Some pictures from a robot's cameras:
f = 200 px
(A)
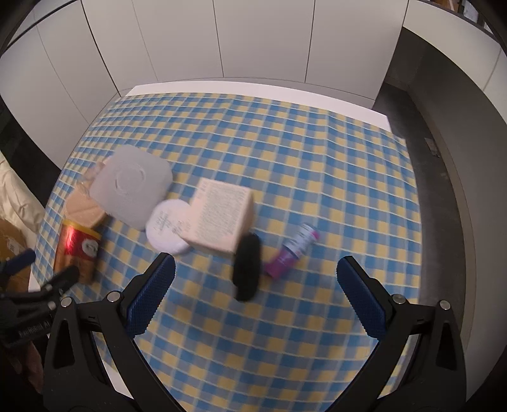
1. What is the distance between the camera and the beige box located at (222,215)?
13.9 centimeters or so.
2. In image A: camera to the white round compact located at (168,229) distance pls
The depth is 17.2 centimeters.
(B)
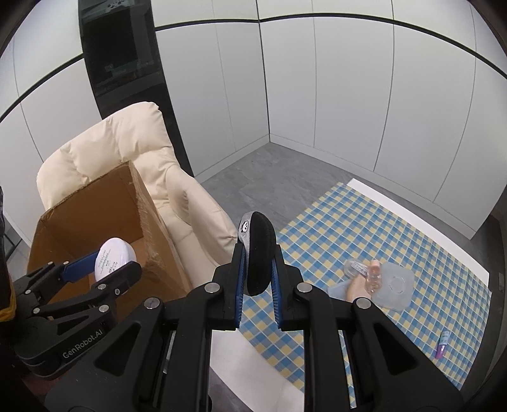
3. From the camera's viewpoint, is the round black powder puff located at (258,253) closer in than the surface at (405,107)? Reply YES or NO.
YES.
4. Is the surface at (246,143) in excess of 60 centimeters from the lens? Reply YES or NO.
YES.
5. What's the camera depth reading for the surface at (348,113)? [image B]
Somewhere near 99.7 centimeters.
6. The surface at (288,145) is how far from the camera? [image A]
Its depth is about 23.4 centimeters.
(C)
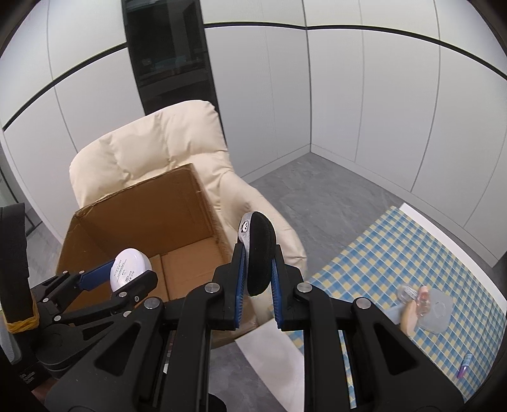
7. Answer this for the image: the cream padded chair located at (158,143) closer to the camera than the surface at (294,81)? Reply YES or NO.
YES.
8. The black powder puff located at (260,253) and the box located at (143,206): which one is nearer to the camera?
The black powder puff is closest.
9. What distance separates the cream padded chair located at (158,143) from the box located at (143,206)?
It's about 24.2 centimeters.
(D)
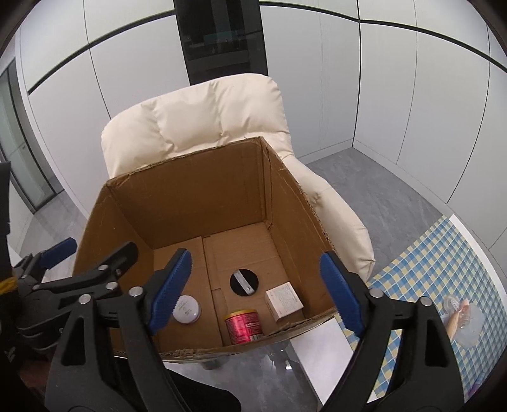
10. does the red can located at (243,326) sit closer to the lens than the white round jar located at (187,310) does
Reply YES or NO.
YES.
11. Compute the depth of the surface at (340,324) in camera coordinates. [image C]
Somewhere near 6.0 centimeters.
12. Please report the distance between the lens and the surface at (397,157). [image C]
Roughly 94.9 centimeters.
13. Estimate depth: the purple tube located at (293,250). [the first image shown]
It's about 15.9 centimeters away.
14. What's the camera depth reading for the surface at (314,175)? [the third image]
Its depth is about 133.7 centimeters.
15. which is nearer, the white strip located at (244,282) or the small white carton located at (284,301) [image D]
That's the small white carton.
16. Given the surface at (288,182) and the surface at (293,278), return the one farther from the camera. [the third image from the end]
The more distant is the surface at (288,182).
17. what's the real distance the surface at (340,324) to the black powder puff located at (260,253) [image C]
Around 5.9 centimeters, point to point.
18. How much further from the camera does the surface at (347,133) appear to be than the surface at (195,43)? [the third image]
Estimated 52.5 centimeters.
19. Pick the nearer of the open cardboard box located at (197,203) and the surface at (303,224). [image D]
The surface at (303,224) is nearer the lens.
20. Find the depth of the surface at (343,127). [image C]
119.8 centimeters.
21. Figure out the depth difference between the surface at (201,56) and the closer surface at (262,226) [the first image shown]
I'd say 66.1 centimeters.
